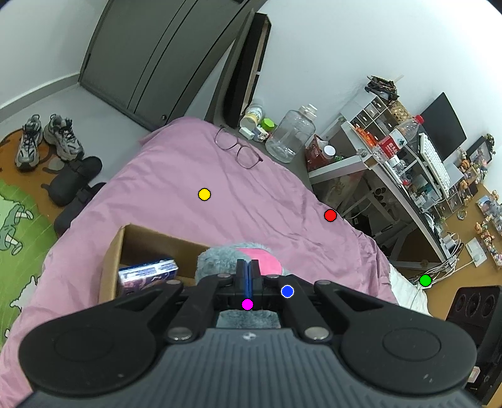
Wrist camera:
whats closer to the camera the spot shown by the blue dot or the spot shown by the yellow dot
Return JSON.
{"answer": "spot shown by the blue dot"}

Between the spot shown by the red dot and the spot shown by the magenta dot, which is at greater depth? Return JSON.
{"answer": "spot shown by the red dot"}

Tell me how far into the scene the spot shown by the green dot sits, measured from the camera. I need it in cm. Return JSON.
{"answer_cm": 95}

